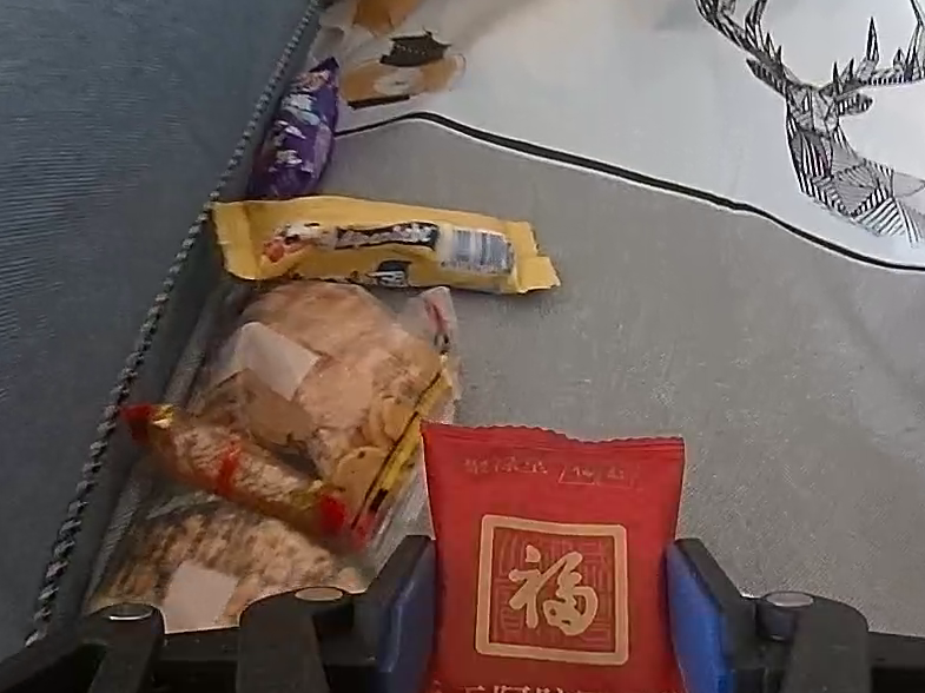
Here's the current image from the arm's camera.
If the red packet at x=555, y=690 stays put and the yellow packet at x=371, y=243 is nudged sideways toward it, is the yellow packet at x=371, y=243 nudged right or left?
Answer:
Right.
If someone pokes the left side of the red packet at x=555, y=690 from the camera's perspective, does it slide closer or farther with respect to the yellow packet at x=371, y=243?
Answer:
Farther.
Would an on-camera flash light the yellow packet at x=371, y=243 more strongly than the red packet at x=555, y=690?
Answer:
No.
